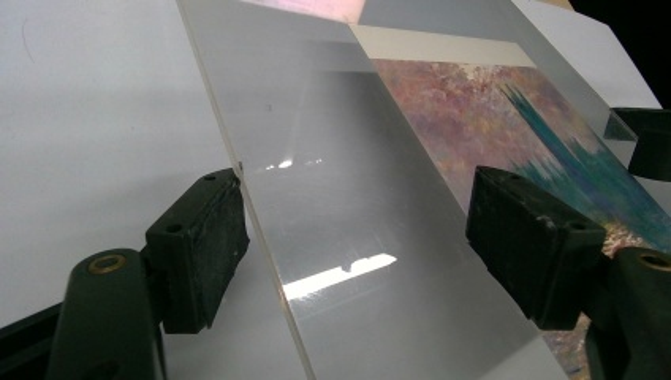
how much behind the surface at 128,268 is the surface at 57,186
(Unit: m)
0.039 meters.
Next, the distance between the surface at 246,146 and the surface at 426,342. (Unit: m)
0.106 meters.
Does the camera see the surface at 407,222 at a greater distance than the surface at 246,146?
Yes.
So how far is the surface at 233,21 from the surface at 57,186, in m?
0.099 meters.
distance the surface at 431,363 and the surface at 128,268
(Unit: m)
0.118 meters.
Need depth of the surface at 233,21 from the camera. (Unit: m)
0.154 meters.
